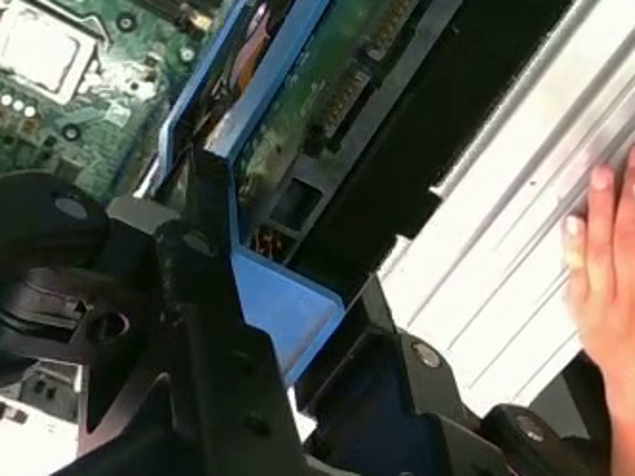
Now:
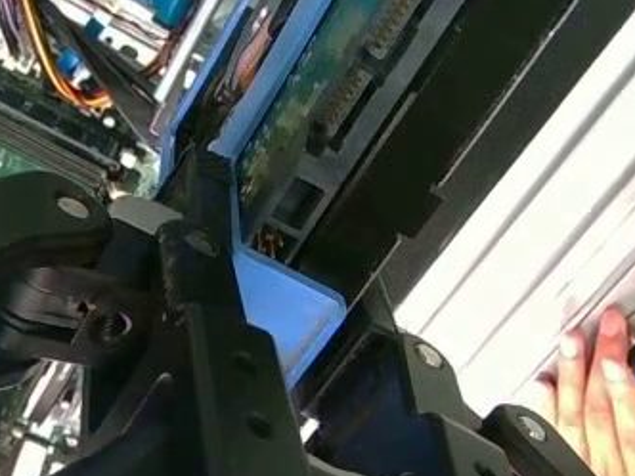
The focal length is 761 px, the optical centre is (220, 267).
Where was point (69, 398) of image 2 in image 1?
hidden
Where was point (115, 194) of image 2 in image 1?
[198, 20]
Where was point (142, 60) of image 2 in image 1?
out of view
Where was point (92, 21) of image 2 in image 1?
out of view
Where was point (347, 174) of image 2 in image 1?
moved
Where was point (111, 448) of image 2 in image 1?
on the gripper
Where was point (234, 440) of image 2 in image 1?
on the gripper
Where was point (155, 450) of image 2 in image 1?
on the gripper
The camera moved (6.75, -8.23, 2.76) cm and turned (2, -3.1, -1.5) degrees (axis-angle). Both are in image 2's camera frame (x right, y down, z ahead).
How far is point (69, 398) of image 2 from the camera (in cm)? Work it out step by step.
Match in image 1: hidden, so can't triangulate
Estimated depth ≈ 46.8 cm
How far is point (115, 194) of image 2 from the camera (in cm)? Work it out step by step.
Match in image 1: (198, 20)
Lens distortion: small
Without the rotation = (198, 20) rotated by (-2, 3.1, 1.5) degrees = (245, 49)
Parallax in y = 49 − 194 = -145 px
Pixels from centre = 49 − 267 = -218 px
Depth = (focal length × move down − pixels from centre × move ahead) / parallax = (761 × (-8.23) − (-218) × 2.76) / (-145) = (-6263.03 − (-601.68)) / (-145) = -5661.35 / (-145) = 39.0 cm
